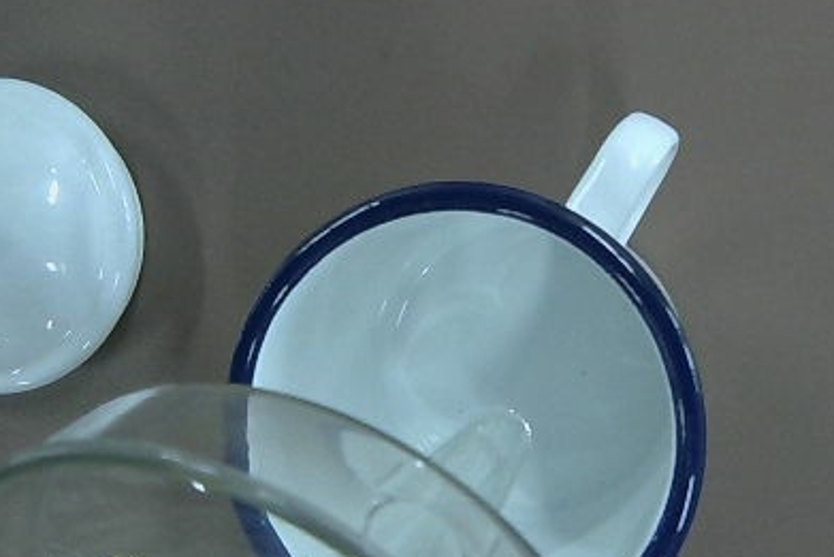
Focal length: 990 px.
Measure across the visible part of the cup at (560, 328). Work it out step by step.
Real span ≈ 8.9 cm
Edges: (374, 201), (703, 426)
Span in pixels = sqrt((703 - 374)^2 + (426 - 201)^2) = 399 px
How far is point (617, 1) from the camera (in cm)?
31.0
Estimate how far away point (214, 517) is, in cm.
23.5
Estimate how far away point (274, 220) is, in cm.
33.3
